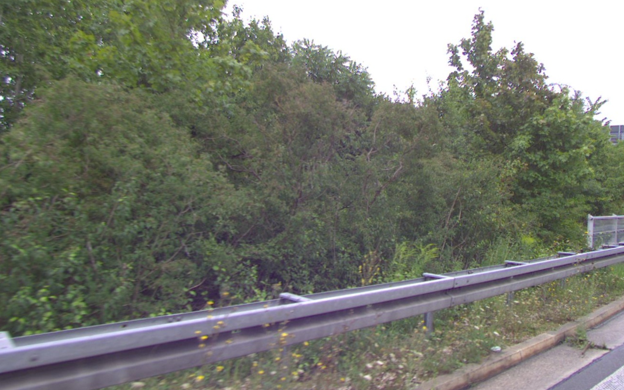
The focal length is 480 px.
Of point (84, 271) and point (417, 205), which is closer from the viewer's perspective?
point (84, 271)

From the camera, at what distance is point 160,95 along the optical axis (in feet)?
25.0

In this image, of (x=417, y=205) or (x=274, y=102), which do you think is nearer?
(x=274, y=102)

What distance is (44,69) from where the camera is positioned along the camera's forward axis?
18.5 feet

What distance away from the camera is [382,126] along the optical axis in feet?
27.4

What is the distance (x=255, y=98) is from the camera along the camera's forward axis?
7.65 m

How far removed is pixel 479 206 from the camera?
1010 cm

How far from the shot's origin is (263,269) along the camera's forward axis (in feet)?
22.2

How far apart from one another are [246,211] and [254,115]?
1.93 m

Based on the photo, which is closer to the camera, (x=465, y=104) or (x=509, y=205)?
(x=509, y=205)

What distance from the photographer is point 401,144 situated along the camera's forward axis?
8.26m

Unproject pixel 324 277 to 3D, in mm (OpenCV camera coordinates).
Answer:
(189, 1229, 7395)

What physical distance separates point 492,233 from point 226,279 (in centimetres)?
703

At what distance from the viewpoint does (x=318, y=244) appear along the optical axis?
818 cm

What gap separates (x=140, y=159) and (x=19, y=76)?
669 centimetres

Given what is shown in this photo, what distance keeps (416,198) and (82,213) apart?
6.05 metres

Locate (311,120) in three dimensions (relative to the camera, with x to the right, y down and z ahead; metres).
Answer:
(-0.01, -1.18, 7.90)

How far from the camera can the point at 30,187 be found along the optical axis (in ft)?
14.8

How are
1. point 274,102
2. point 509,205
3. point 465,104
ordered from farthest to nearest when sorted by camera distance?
point 465,104 → point 509,205 → point 274,102

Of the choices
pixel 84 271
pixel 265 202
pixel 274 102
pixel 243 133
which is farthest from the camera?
pixel 243 133

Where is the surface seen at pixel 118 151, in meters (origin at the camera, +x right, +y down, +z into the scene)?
(-2.12, -0.46, 5.23)

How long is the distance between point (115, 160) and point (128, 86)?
297cm

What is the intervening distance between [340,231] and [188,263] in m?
3.57
